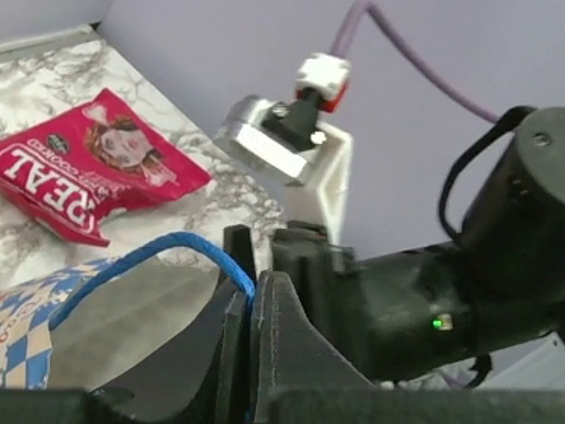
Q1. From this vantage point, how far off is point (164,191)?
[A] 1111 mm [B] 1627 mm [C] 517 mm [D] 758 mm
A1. D

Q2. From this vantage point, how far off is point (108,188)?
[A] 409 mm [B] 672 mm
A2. B

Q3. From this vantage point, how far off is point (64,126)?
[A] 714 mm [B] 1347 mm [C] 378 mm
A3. A

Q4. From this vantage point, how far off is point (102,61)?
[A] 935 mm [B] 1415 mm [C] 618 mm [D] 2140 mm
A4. A

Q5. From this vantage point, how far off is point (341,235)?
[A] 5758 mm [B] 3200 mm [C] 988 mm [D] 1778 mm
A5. C

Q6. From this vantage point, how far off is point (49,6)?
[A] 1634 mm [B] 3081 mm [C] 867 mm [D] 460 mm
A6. C

